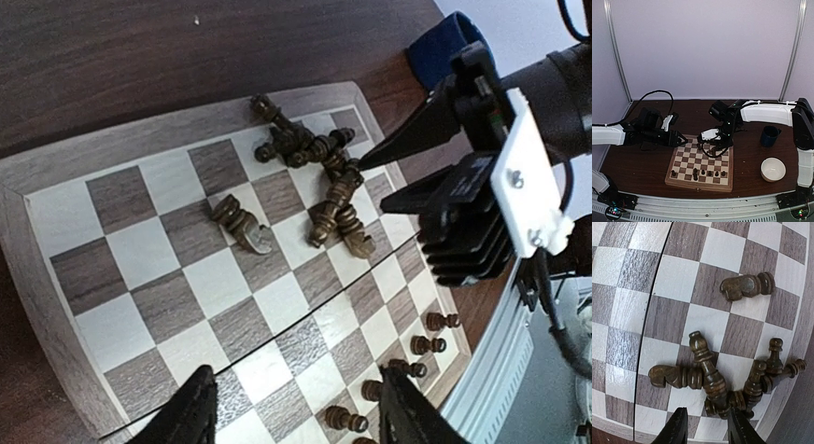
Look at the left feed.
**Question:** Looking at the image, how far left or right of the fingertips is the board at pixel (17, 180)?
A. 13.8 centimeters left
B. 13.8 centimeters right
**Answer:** A. 13.8 centimeters left

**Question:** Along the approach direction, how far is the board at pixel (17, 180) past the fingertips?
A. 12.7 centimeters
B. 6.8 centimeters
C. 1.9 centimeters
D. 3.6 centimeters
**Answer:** B. 6.8 centimeters

